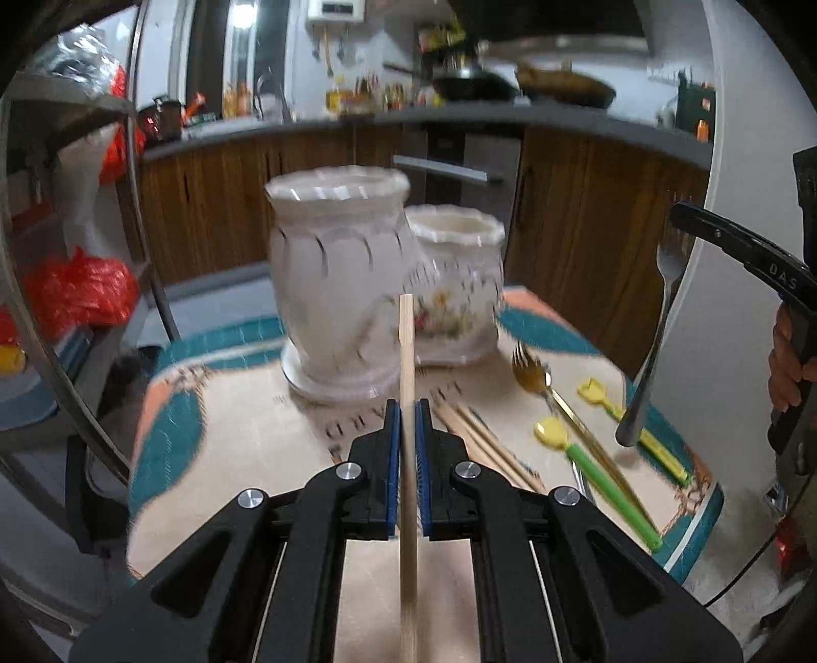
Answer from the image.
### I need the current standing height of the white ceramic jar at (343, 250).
It's 15.0 cm tall.

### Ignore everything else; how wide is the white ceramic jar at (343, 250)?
Looks like 8.0 cm.

